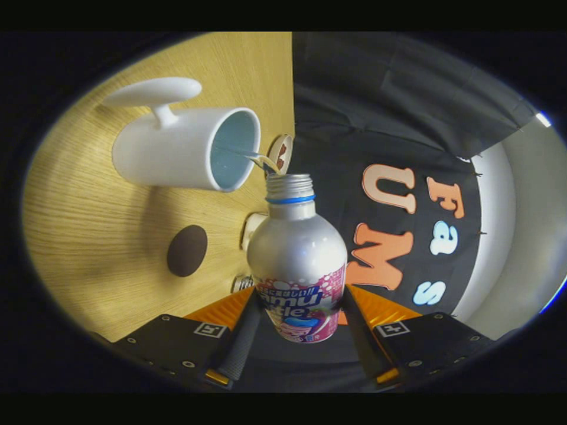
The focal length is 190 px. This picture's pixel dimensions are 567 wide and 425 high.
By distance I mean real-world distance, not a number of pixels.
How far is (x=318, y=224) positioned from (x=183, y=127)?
0.106 meters

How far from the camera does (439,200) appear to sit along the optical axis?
757 mm

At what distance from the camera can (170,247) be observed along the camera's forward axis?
216mm

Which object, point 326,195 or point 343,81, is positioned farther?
point 326,195

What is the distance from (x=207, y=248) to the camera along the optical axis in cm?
31.0

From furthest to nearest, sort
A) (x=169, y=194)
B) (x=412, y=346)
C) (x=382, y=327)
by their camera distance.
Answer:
1. (x=169, y=194)
2. (x=382, y=327)
3. (x=412, y=346)

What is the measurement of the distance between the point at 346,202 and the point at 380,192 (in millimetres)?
174

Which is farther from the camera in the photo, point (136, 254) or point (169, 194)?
point (169, 194)

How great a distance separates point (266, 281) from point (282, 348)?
92.6cm

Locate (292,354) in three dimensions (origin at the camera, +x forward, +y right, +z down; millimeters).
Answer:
(697, 24, 792)

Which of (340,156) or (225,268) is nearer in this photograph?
(225,268)

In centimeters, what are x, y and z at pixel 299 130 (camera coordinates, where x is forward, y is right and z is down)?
(84.6, 6.8, -44.8)

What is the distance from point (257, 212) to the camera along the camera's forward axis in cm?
53.1

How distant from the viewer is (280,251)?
0.336ft

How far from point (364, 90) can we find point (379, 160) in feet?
1.337

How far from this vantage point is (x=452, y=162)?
29.89 inches

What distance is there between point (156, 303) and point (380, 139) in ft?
3.446

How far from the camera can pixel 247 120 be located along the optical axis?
12.6 centimetres

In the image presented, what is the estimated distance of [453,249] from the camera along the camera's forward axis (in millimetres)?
697

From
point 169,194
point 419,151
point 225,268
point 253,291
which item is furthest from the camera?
point 419,151

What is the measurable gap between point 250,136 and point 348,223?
75.5 cm

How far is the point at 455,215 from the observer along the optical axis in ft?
2.382

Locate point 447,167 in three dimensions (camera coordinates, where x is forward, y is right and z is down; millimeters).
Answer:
(766, 907, -308)
